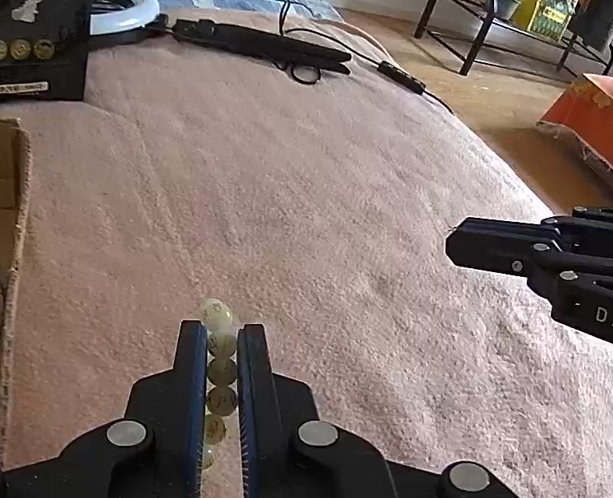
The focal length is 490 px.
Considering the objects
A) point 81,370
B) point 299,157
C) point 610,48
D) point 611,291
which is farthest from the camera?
point 610,48

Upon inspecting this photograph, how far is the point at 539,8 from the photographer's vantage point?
1892 millimetres

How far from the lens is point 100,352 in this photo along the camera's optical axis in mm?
229

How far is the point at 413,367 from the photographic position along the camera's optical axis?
299 millimetres

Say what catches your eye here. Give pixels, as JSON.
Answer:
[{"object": "open cardboard box", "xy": [21, 204]}, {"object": "pale bead bracelet", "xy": [218, 388]}]

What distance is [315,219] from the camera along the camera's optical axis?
1.184 feet

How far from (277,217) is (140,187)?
3.85 inches

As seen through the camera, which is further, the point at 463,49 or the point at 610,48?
the point at 610,48

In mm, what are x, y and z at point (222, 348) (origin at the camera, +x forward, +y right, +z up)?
(118, -20, -25)

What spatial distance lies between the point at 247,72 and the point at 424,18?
1.782 meters

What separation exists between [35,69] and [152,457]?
36.0 centimetres

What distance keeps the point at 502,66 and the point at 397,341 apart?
2166 mm

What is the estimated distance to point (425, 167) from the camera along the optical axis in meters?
0.473

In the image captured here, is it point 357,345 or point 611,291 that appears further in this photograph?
point 357,345

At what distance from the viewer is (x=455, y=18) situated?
218.2 cm

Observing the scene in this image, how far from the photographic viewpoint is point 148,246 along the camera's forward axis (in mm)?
289

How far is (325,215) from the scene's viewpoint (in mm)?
368

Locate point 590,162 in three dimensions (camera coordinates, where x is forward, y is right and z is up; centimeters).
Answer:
(158.1, 106.2, 28.9)
